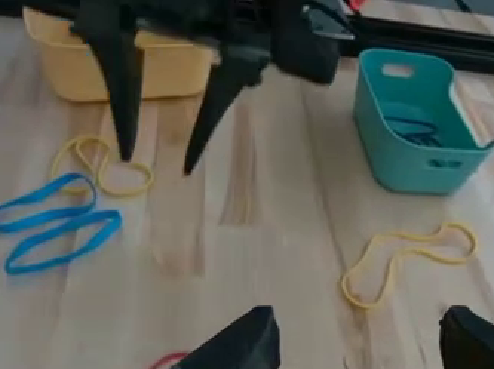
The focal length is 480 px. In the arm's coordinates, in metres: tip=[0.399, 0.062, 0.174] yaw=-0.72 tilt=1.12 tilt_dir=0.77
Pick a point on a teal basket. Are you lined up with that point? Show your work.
Teal basket: pixel (427, 156)
Where the gripper would land if lowered vertically: below the image
Gap right in the image ≈ 0.099 m
Gap up in the image ≈ 0.263 m
Image right, in the arm's axes = (cos(yaw), sin(yaw)) = (cos(-0.72), sin(-0.72)) = (0.752, -0.659)
Image up, in the arm's axes = (-sin(yaw), cos(yaw)) = (0.659, 0.752)
Move = gap right × image right + gap up × image up = 0.099 × (0.752, -0.659) + 0.263 × (0.659, 0.752) = (0.248, 0.133) m
New position = tip + move = (0.399, 0.062) + (0.248, 0.133) = (0.647, 0.195) m
Distance to move = √(0.248² + 0.133²) = 0.281 m
Lined up (within 0.02 m)? 0.281 ≥ 0.02, so no
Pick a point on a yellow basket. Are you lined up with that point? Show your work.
Yellow basket: pixel (177, 60)
Where the gripper would land if lowered vertically: below the image
Gap right in the image ≈ -0.119 m
Gap up in the image ≈ 0.351 m
Image right, in the arm's axes = (cos(yaw), sin(yaw)) = (cos(-0.72), sin(-0.72)) = (0.752, -0.659)
Image up, in the arm's axes = (-sin(yaw), cos(yaw)) = (0.659, 0.752)
Move = gap right × image right + gap up × image up = -0.119 × (0.752, -0.659) + 0.351 × (0.659, 0.752) = (0.142, 0.342) m
New position = tip + move = (0.399, 0.062) + (0.142, 0.342) = (0.541, 0.404) m
Distance to move = √(0.142² + 0.342²) = 0.370 m
Lined up (within 0.02 m)? 0.370 ≥ 0.02, so no
